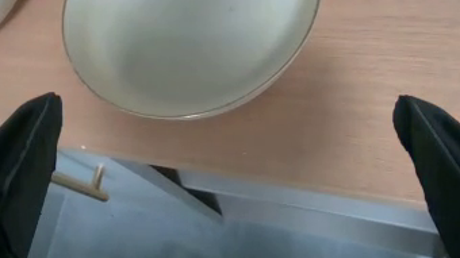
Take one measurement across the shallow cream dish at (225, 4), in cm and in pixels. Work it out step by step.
Actual span ≈ 15.5 cm
Endpoints: (64, 4), (318, 4)
Apparent span = 318 - 64 = 254 px
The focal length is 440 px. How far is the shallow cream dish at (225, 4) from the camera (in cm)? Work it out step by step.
Distance = focal length × actual span / apparent span = 440 × 15.5 / 254 = 26.9 cm
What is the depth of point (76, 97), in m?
0.28
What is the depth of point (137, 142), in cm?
25.8
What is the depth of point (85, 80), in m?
0.26
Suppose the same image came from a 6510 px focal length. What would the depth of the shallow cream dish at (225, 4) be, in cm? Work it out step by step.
Distance = focal length × actual span / apparent span = 6510 × 15.5 / 254 = 397.3 cm
